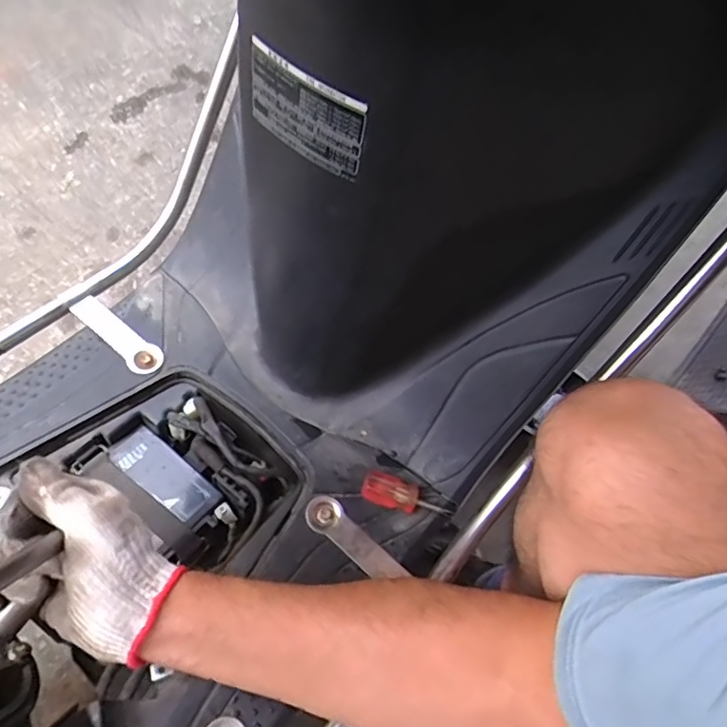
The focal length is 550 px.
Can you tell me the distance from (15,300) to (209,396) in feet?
2.061

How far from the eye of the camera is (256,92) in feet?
1.057

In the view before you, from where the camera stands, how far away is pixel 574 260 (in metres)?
0.439

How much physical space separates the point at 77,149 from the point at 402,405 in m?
1.015

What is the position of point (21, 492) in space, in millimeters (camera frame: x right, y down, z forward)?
(-213, 80, 344)

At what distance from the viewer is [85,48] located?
1.330 m

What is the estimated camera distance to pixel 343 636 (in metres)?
0.339

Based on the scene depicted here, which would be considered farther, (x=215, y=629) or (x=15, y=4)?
(x=15, y=4)

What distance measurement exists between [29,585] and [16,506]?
5.0cm

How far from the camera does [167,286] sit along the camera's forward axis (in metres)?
0.607

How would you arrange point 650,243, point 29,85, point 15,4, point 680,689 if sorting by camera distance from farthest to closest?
point 15,4 → point 29,85 → point 650,243 → point 680,689

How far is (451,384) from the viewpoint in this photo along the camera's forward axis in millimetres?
525

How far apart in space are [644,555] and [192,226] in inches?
20.73

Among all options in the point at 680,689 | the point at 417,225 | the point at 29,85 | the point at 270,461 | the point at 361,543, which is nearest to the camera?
the point at 680,689

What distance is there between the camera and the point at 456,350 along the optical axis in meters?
0.508

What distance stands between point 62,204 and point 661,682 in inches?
47.05

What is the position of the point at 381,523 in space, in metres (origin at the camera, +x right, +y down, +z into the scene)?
(0.016, 0.147, 0.506)

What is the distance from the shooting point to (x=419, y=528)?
20.05 inches

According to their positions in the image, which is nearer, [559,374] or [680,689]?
[680,689]

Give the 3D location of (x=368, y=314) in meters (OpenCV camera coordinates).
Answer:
(0.004, -0.041, 0.464)

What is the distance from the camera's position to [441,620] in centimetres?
34.2

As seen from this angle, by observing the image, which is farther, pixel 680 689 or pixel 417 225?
pixel 417 225

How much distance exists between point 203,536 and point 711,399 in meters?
0.852
